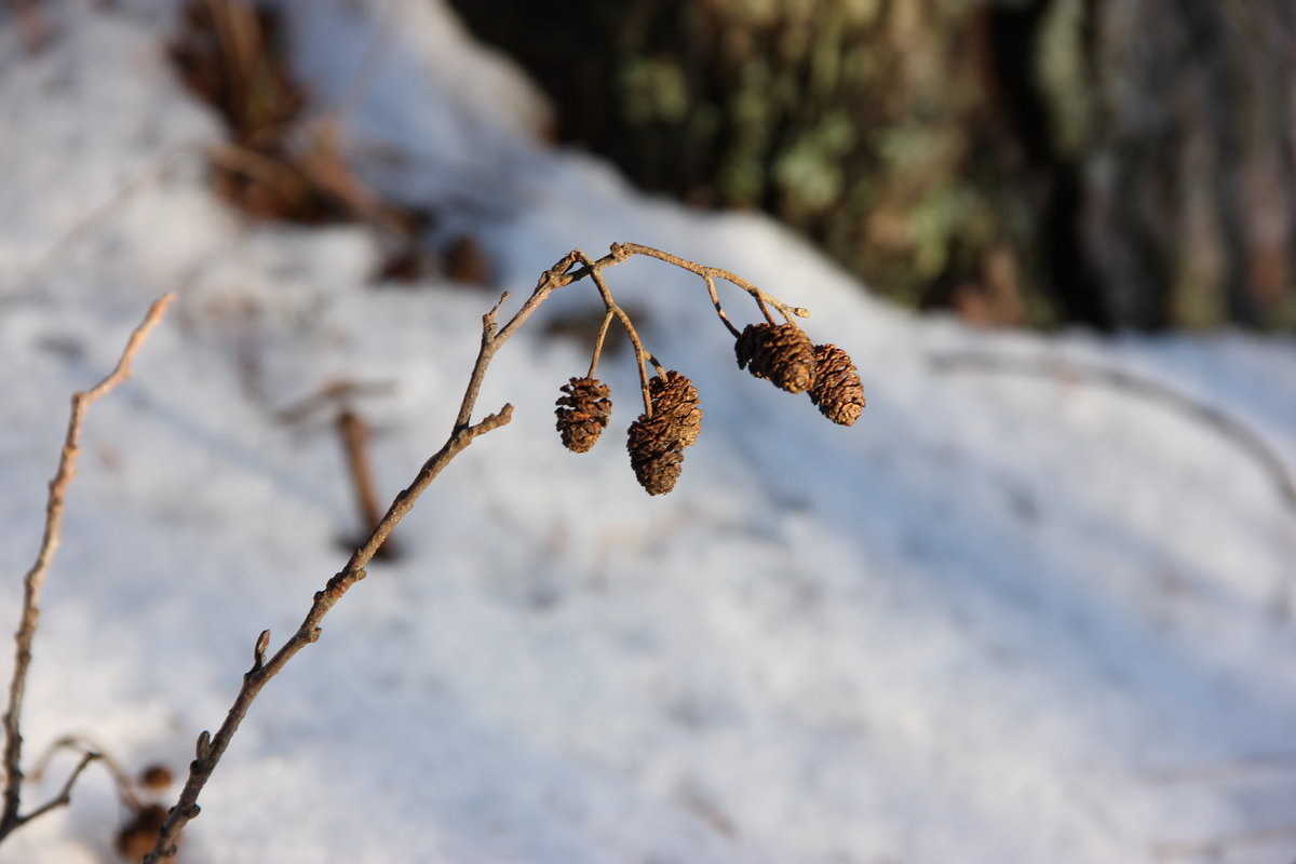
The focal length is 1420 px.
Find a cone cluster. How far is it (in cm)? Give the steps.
Position in the image: (802, 368)
Edges: (741, 333), (863, 404)
Apparent size = sqrt((863 - 741)^2 + (404 - 333)^2) = 141 px
Physical size: about 2.7 cm
Distance = focal length * physical size / apparent size = 1420 * 2.7 / 141 = 27.2 cm
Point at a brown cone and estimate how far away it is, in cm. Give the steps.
Position in the image: (655, 454)
Edges: (649, 417), (661, 494)
Apparent size = sqrt((661 - 649)^2 + (494 - 417)^2) = 78 px
Physical size: about 1.4 cm
Distance = focal length * physical size / apparent size = 1420 * 1.4 / 78 = 25.5 cm
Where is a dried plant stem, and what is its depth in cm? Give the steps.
Position in the image: (709, 278)
Edges: (616, 244), (808, 316)
Apparent size = sqrt((808 - 616)^2 + (316 - 244)^2) = 205 px
Physical size: about 3.6 cm
Distance = focal length * physical size / apparent size = 1420 * 3.6 / 205 = 24.9 cm
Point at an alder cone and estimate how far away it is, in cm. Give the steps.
Position in the image: (836, 387)
Edges: (825, 345), (848, 426)
Apparent size = sqrt((848 - 825)^2 + (426 - 345)^2) = 84 px
Physical size: about 1.6 cm
Distance = focal length * physical size / apparent size = 1420 * 1.6 / 84 = 27.0 cm
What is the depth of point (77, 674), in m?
0.351
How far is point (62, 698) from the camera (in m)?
0.343
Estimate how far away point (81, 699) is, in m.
0.345
